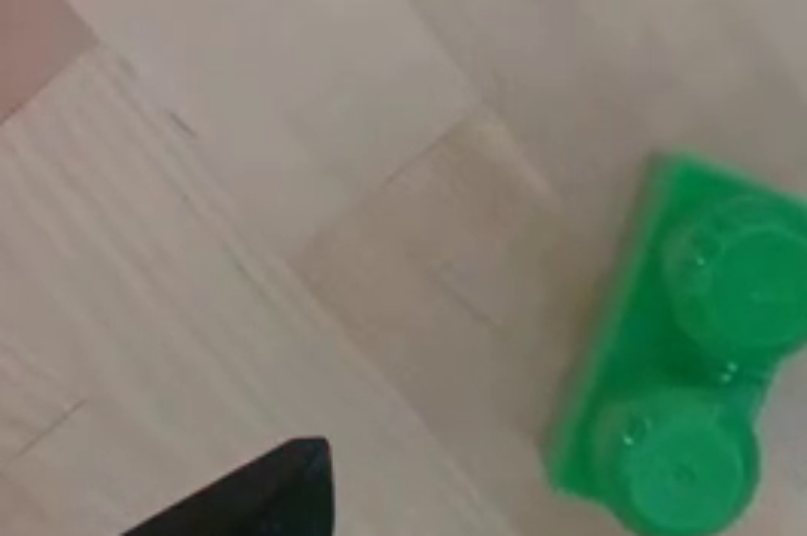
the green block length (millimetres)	59
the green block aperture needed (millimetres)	30
